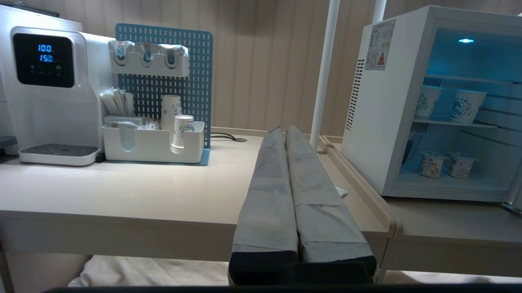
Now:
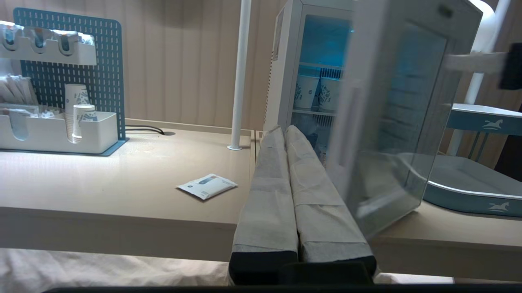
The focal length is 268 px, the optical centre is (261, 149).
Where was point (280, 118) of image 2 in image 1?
[400, 127]
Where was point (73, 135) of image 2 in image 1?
[173, 145]
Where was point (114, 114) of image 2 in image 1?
[203, 123]
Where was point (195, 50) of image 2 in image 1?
[265, 57]
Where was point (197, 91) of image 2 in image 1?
[264, 97]
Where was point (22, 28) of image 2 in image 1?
[133, 44]
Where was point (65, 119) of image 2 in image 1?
[165, 129]
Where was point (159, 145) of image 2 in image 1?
[243, 153]
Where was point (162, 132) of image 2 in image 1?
[234, 139]
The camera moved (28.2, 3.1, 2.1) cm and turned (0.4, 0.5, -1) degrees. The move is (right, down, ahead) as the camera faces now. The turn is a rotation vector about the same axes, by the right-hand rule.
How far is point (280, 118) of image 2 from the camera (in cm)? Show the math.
In image 1: (400, 127)
Lens distortion: small
Corrected for the turn = (400, 127) rotated by (-0.4, -0.5, 1) degrees = (397, 131)
Parallax in x = 397 - 280 = 117 px
Pixels from centre = 397 - 261 = 136 px
Depth = (focal length * move right - pixels from centre * move ahead) / parallax = (268 * 28.2 - 136 * 2.1) / 117 = (7557.6 - 285.6) / 117 = 7272 / 117 = 62.2 cm
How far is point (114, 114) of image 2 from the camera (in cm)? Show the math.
In image 1: (203, 123)
Lens distortion: small
Corrected for the turn = (203, 123) rotated by (-0.4, -0.5, 1) degrees = (201, 124)
Parallax in x = 201 - 114 = 87 px
Pixels from centre = 201 - 261 = -60 px
Depth = (focal length * move right - pixels from centre * move ahead) / parallax = (268 * 28.2 - (-60) * 2.1) / 87 = (7557.6 - (-126)) / 87 = 7683.6 / 87 = 88.3 cm
